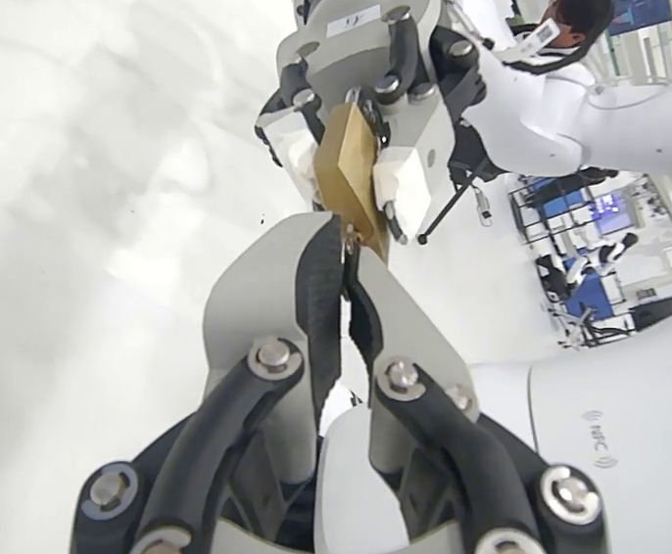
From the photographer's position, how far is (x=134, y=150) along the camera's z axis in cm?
28.3

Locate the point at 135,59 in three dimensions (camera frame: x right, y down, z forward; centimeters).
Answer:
(-13.5, -14.6, 30.8)

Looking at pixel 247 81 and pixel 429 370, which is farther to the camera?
pixel 247 81

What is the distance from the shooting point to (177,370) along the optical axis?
0.260 m

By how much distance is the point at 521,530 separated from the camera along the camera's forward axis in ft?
0.211

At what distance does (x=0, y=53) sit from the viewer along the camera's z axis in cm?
22.6

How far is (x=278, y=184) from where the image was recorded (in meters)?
0.412

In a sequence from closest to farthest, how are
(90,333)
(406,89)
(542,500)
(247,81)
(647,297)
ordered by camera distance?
(542,500) < (406,89) < (90,333) < (247,81) < (647,297)

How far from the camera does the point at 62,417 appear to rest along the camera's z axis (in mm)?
202

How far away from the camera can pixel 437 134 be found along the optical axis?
0.148m

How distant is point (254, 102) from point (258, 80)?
3.3 centimetres

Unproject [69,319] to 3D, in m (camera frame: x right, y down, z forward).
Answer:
(-0.122, 0.019, 0.217)

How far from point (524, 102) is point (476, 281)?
3.080 m

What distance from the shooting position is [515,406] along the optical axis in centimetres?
35.0

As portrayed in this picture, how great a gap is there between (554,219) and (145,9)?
5.840 meters

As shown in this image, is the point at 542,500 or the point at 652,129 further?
the point at 652,129

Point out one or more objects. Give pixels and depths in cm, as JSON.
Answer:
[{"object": "key", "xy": [352, 237], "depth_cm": 13.2}, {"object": "brass lock", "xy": [352, 186], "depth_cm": 12.4}]

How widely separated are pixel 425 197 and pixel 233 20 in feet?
1.248
